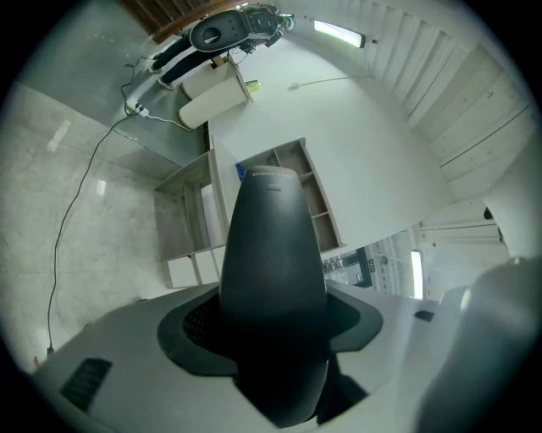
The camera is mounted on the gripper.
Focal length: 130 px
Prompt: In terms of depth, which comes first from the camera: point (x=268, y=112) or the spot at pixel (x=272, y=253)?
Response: spot at pixel (x=272, y=253)

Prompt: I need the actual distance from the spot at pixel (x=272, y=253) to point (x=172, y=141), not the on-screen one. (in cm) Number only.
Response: 144.0

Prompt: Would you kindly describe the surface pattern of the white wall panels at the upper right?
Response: The white panels have a ridged, corrugated pattern of parallel lines.

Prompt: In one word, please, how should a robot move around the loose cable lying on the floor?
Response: Carefully

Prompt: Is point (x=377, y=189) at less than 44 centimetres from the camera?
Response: No.

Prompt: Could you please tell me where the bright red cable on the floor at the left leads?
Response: The cable on the floor at the left is actually black, not red, and it runs up toward the white plug area near the top.

